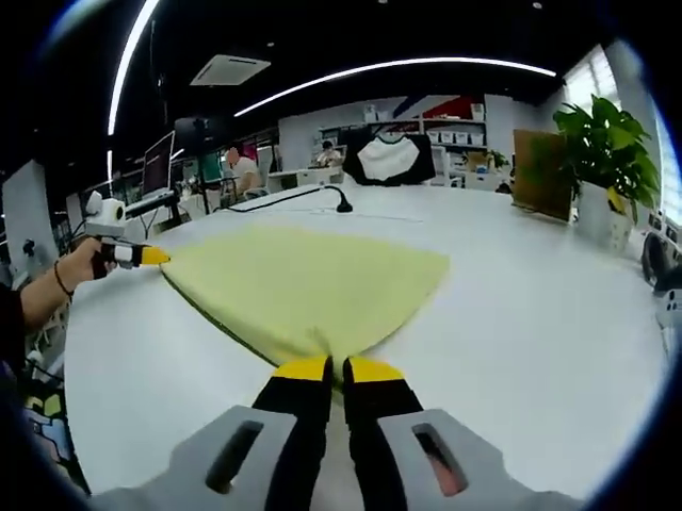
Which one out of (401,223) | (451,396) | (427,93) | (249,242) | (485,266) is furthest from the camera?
(427,93)

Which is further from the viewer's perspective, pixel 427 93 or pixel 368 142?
pixel 427 93

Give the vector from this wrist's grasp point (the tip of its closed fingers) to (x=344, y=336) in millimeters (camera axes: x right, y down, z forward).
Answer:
(-7, 0, 16)

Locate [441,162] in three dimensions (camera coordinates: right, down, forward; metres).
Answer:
(1.021, -0.920, 1.931)

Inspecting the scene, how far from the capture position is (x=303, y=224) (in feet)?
1.46

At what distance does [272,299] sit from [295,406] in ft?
0.46

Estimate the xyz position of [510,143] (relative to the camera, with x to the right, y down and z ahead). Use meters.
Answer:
(3.534, -2.298, 3.169)

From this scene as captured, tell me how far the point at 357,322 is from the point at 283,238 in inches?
9.22

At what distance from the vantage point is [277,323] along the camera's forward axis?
0.529 feet

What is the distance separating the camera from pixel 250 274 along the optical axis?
0.24 m

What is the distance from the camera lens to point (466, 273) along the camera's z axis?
0.22 meters

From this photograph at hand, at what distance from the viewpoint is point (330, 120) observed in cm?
521.3

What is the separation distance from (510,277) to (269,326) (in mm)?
253

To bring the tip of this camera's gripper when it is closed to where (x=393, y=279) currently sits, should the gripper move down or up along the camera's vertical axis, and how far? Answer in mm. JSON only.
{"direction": "up", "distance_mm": 31}

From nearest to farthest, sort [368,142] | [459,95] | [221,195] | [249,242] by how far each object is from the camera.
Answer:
[249,242]
[368,142]
[221,195]
[459,95]

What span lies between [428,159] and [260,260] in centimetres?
95.4

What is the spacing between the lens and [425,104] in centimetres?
404.3

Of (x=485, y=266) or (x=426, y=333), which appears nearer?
(x=426, y=333)

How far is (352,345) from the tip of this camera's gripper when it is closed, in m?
0.008

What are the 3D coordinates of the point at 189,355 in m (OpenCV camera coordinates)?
(-0.118, 0.079, 0.136)

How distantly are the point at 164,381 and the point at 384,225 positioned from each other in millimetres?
388

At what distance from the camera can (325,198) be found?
0.72 m

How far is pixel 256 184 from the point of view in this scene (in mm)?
2371

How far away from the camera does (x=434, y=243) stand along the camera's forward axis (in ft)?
1.01

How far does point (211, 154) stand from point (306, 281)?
6.593 feet

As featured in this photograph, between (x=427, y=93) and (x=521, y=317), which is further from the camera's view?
(x=427, y=93)

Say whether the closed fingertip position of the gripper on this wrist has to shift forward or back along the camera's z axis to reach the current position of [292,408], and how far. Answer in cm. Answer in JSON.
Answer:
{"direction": "back", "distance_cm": 6.6}
